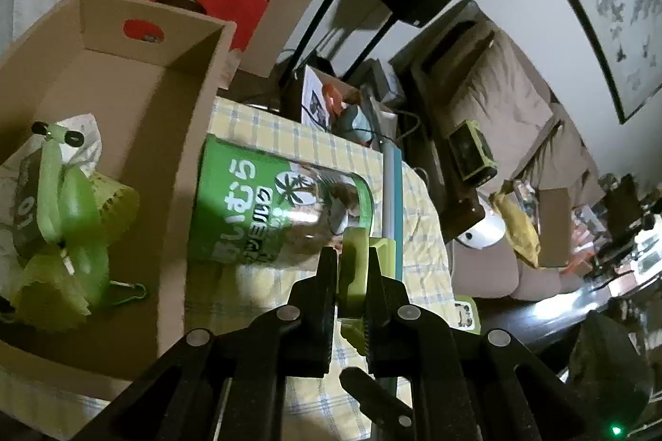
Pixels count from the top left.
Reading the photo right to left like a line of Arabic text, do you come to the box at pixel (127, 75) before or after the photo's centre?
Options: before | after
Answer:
after
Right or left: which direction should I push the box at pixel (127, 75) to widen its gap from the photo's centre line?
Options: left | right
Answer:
left
